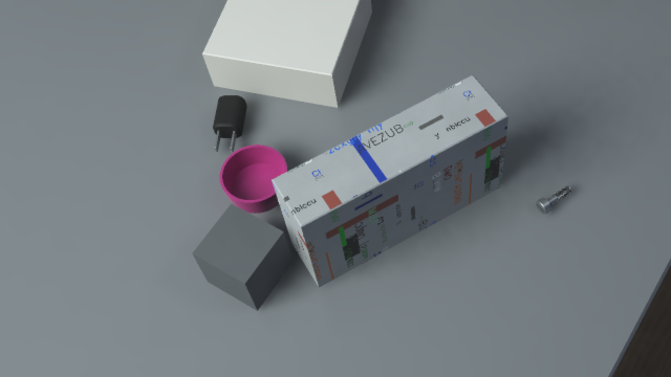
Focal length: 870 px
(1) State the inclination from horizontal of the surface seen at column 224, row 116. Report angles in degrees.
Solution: 1
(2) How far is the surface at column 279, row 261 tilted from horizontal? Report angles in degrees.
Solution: 90
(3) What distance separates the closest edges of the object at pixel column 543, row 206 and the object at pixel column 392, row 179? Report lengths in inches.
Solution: 1.1
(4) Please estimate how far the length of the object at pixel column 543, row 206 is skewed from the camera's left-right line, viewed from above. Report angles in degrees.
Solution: 33
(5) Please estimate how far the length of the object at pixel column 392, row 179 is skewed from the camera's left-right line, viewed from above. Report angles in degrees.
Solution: 29
